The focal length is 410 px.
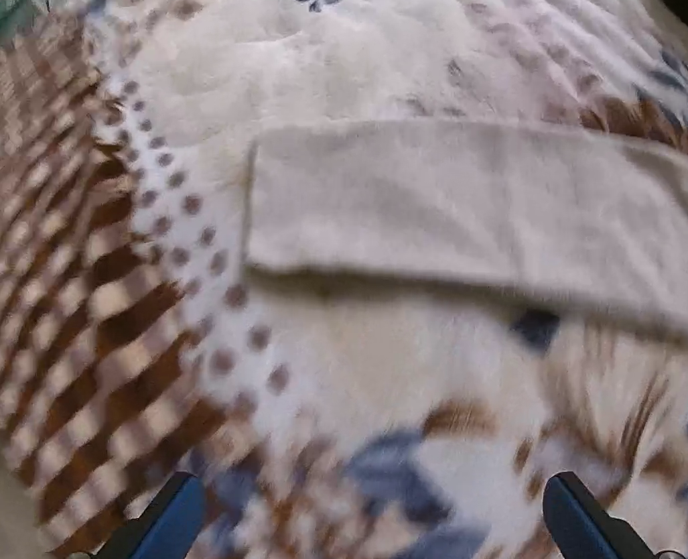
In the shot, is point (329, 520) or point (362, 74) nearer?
point (329, 520)

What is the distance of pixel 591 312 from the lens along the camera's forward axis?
7.05 inches

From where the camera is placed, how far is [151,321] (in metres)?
0.197

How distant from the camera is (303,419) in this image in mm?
176

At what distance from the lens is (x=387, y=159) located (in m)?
0.209

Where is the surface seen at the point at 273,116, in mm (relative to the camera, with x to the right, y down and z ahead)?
(-43, -101, 234)

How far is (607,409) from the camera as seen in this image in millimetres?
164

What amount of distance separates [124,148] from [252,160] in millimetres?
99

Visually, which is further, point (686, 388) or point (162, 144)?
point (162, 144)

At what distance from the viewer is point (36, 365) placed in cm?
19.6

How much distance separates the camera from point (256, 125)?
23.3cm

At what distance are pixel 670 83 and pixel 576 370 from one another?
0.258 metres

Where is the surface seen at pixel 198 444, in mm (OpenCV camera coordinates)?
(-72, 76, 176)

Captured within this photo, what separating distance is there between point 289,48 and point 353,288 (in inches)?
7.12

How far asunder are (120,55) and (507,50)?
30.5 centimetres

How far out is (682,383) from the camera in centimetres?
15.9

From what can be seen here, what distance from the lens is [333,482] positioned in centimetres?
16.6

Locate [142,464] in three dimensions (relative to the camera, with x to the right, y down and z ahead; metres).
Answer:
(-0.104, 0.088, 0.172)

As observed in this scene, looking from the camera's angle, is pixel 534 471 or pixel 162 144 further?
pixel 162 144

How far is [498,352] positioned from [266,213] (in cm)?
13.6

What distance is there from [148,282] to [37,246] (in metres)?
0.109
